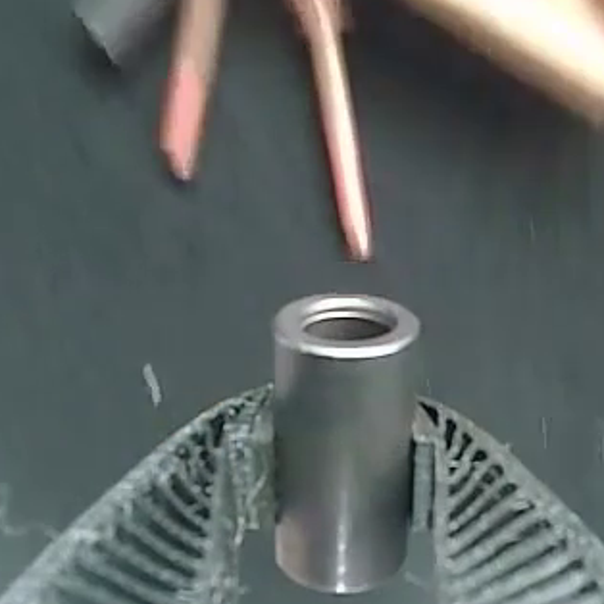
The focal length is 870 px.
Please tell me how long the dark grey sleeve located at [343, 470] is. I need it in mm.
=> about 42 mm
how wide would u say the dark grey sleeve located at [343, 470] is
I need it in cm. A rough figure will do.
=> about 2 cm
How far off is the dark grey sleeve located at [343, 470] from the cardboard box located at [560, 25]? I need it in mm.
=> about 166 mm
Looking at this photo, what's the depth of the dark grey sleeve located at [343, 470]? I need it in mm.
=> about 117 mm
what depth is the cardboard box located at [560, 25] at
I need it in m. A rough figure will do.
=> about 0.24 m
